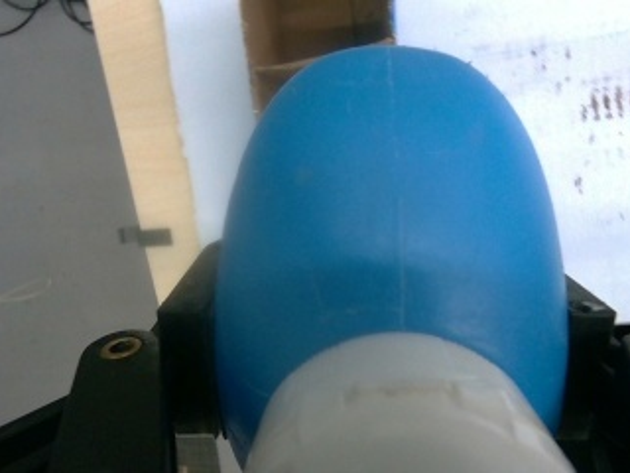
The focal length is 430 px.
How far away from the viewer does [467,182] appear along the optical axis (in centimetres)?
6.9

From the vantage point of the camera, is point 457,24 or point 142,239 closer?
point 457,24

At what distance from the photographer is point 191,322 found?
0.073m

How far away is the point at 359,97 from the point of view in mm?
75

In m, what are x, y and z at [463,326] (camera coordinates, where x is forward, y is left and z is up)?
(0.064, -0.022, -0.014)

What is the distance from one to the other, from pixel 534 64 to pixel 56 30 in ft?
3.518

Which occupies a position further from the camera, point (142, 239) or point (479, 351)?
point (142, 239)

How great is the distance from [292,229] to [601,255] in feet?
1.603

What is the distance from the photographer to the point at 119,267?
1.138m

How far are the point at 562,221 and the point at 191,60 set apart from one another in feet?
1.397

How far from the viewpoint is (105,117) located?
1.045 meters

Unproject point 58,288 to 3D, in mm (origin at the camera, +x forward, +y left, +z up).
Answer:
(1175, 708, -144)

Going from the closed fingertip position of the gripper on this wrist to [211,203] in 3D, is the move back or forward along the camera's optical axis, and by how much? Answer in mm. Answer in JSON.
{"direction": "forward", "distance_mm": 372}

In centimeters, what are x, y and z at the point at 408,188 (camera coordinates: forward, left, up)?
(6.9, -1.5, 0.8)

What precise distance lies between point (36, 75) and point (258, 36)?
39.55 inches

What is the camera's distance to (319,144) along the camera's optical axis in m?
0.073

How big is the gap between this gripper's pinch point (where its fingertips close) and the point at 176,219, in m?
0.430

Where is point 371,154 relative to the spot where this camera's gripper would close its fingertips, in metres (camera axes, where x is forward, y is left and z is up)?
(-0.042, 0.003, 0.020)

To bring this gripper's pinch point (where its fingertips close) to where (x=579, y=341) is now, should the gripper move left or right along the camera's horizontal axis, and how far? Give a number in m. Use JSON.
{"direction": "right", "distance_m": 0.035}

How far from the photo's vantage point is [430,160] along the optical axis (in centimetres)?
7.0

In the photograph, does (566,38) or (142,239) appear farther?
(142,239)

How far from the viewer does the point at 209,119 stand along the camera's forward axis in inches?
18.19

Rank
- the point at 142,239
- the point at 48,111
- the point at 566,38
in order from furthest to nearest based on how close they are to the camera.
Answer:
1. the point at 48,111
2. the point at 142,239
3. the point at 566,38

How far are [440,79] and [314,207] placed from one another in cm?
3.4

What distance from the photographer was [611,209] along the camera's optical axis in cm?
43.5

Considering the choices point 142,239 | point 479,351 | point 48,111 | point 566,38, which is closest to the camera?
point 479,351

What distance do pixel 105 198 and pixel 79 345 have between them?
1.466 ft
